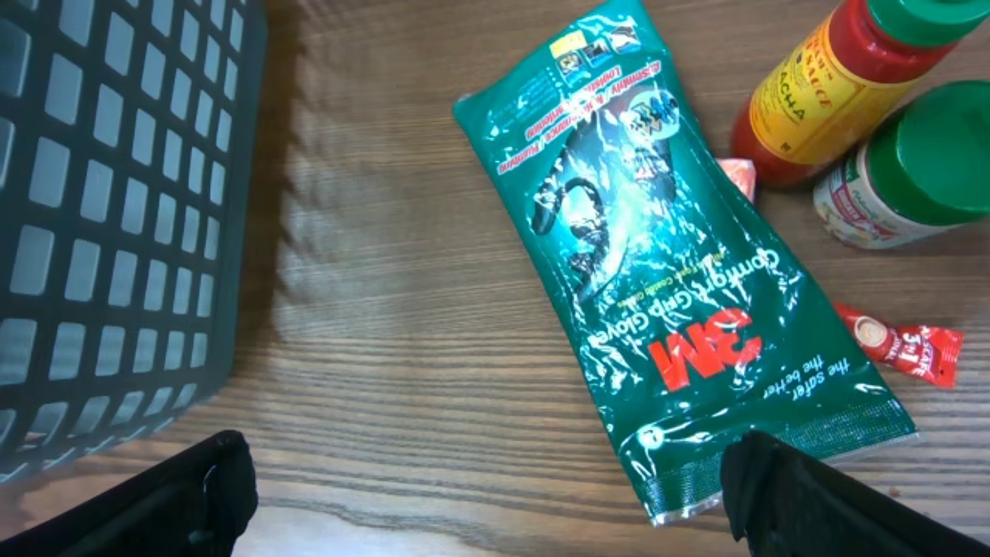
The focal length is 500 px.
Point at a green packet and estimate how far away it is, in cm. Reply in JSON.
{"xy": [720, 356], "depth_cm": 27.1}
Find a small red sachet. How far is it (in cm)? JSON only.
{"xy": [916, 348], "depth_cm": 28.4}
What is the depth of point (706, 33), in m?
0.346
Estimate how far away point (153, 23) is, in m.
0.257
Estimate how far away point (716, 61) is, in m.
0.342
